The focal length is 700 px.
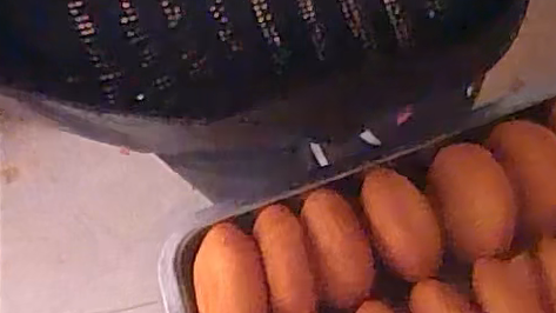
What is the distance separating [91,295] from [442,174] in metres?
1.058

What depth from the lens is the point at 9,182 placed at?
4.922 feet

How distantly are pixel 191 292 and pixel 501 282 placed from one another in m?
0.204

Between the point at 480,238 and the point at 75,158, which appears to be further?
the point at 75,158

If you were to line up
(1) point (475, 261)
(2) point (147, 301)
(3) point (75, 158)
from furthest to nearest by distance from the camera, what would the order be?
(3) point (75, 158)
(2) point (147, 301)
(1) point (475, 261)

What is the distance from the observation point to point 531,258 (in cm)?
43.0

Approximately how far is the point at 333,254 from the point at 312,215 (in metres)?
0.029

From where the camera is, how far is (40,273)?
142.0 cm

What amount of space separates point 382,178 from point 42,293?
1099 mm

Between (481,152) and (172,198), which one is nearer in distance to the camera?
(481,152)

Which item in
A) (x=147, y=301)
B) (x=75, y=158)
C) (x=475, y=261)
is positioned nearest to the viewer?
(x=475, y=261)

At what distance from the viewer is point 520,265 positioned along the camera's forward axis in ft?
1.391

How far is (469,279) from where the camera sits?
44.2 cm

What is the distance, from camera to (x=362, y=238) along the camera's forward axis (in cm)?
45.1

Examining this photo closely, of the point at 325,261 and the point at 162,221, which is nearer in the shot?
the point at 325,261

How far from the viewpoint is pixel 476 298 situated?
42.8 cm

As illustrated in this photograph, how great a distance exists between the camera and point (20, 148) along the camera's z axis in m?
1.533

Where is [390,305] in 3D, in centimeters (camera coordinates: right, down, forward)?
(7.1, 9.4, 43.8)

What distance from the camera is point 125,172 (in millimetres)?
1495

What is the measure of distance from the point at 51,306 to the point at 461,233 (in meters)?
1.106

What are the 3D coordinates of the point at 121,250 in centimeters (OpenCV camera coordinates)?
(-30.8, 18.6, 142.9)

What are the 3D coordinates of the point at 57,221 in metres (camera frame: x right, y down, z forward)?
(-0.445, 0.133, 1.472)

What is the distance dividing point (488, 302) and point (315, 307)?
0.108 meters
